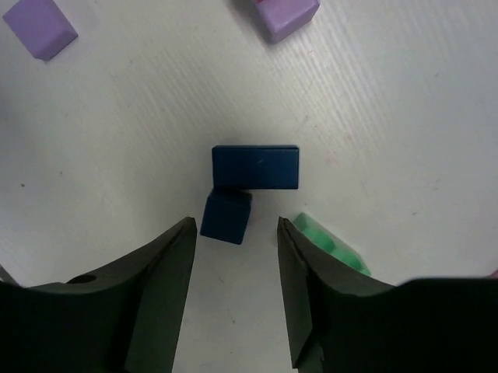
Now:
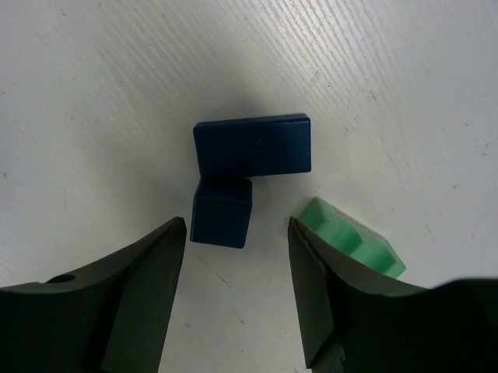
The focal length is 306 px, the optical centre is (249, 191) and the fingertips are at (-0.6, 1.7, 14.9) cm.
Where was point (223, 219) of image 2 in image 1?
[227, 218]
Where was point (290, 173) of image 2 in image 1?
[283, 189]
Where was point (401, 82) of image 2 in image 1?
[369, 129]
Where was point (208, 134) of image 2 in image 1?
[223, 152]
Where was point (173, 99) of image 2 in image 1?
[198, 126]
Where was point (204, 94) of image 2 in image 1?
[222, 124]
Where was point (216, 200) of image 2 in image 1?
[223, 202]
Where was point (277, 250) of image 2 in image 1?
[268, 254]
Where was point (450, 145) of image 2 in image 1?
[409, 180]
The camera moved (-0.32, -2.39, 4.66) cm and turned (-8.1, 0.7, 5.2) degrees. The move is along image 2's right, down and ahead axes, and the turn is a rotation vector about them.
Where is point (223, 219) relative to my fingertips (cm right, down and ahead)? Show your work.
Match in image 1: (227, 218)
Lens distortion: small
With the camera's turn undone = (227, 218) rotated by (8.1, -0.7, -5.2) degrees = (224, 177)
Parallax in y = 177 - 219 = -42 px
Pixels from centre = 177 - 191 = -14 px
Depth = (focal length * move down - pixels from centre * move ahead) / parallax = (306 * (-2.39) - (-14) * 4.66) / (-42) = (-731.34 - (-65.24)) / (-42) = -666.1 / (-42) = 15.9 cm
Right of the camera = (x - centre x) * depth / focal length = (223 - 249) * 15.9 / 306 = -1.4 cm
Down from the camera = (y - centre y) * depth / focal length = (219 - 191) * 15.9 / 306 = 1.5 cm
Offset = (right, down, depth) - fingertips = (-1.4, 1.5, 15.9) - (-0.6, 1.7, 14.9) = (-0.8, -0.2, 1.0) cm
Between the fingers? maybe
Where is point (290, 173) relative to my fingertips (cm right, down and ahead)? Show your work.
Match in image 1: (283, 189)
Lens distortion: small
With the camera's turn undone = (283, 189) rotated by (8.1, -0.7, -5.2) degrees = (277, 143)
Parallax in y = 143 - 173 = -30 px
Pixels from centre = 143 - 191 = -48 px
Depth = (focal length * move down - pixels from centre * move ahead) / parallax = (306 * (-2.39) - (-48) * 4.66) / (-30) = (-731.34 - (-223.68)) / (-30) = -507.66 / (-30) = 16.9 cm
Right of the camera = (x - centre x) * depth / focal length = (290 - 249) * 16.9 / 306 = 2.3 cm
Down from the camera = (y - centre y) * depth / focal length = (173 - 191) * 16.9 / 306 = -1.0 cm
Offset = (right, down, depth) - fingertips = (2.3, -1.0, 16.9) - (-0.6, 1.7, 14.9) = (2.9, -2.7, 2.0) cm
Between the fingers? no
